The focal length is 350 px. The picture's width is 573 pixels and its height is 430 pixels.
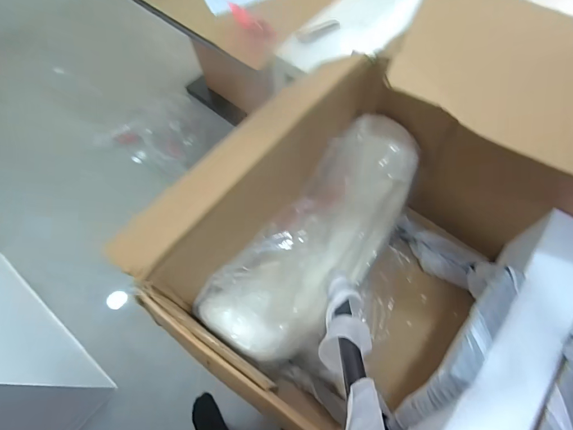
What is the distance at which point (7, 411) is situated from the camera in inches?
47.24

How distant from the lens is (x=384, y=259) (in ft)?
2.873

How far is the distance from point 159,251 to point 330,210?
0.416 metres

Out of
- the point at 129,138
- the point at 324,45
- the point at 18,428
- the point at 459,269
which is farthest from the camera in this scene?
the point at 129,138

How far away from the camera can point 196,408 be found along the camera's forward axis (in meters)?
1.311

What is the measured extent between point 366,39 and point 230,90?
1.008m

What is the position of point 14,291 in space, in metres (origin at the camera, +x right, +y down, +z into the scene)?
(-1.164, 0.327, 1.517)

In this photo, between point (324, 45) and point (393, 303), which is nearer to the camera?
point (393, 303)

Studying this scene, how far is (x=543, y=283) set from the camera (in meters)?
0.569

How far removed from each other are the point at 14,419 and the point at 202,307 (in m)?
1.132

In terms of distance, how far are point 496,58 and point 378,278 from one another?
554 mm

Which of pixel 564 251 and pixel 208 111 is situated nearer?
pixel 564 251

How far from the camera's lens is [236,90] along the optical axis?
5.599ft

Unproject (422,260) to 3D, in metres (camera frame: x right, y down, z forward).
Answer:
(0.318, 0.108, 0.832)

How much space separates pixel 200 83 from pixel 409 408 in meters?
1.967

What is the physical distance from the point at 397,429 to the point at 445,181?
538mm

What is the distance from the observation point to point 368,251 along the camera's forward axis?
77.5 cm

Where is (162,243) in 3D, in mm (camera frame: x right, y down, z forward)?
(-173, 41, 495)

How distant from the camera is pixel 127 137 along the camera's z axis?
72.75 inches

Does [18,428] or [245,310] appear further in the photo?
[18,428]

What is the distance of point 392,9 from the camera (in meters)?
0.924

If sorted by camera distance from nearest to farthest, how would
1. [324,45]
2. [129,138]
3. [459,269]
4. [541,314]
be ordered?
[541,314] < [459,269] < [324,45] < [129,138]

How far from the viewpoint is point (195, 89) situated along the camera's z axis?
2.066 meters
